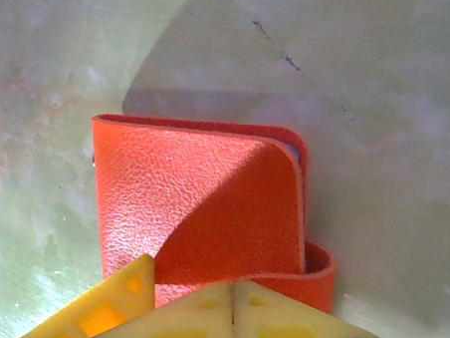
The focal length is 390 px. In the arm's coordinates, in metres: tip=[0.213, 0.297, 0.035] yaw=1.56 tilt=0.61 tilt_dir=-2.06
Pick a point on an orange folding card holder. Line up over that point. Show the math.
Orange folding card holder: pixel (205, 197)
Spot straight below the gripper: (252, 282)
Gap right in the image ≈ -0.013 m
Gap up in the image ≈ 0.022 m
Image right, in the arm's axes = (cos(yaw), sin(yaw)) = (cos(1.56), sin(1.56)) = (0.011, 1.000)
Image up, in the arm's axes = (-sin(yaw), cos(yaw)) = (-1.000, 0.011)
Move = gap right × image right + gap up × image up = -0.013 × (0.011, 1.000) + 0.022 × (-1.000, 0.011) = (-0.022, -0.013) m
Target = tip + move = (0.213, 0.297) + (-0.022, -0.013) = (0.191, 0.284) m
Distance to move = √((-0.022)² + (-0.013)²) = 0.026 m
Already lined up (within 0.02 m)? 0.026 ≥ 0.02, so no
